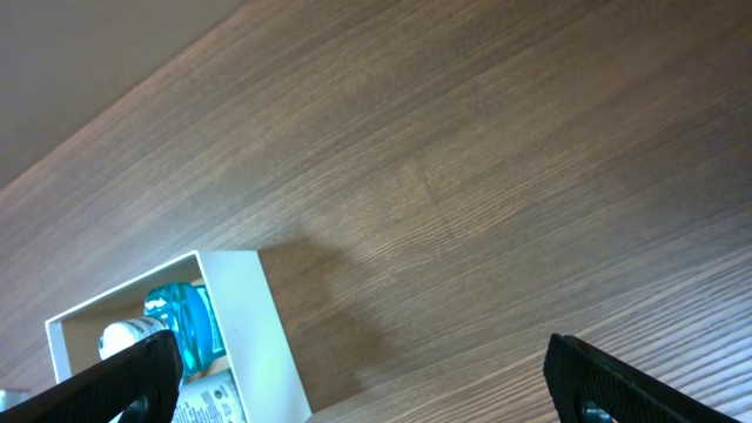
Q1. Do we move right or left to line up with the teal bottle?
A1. The teal bottle? left.

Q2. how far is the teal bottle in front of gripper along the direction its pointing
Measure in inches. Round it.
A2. 7in in the pointing direction.

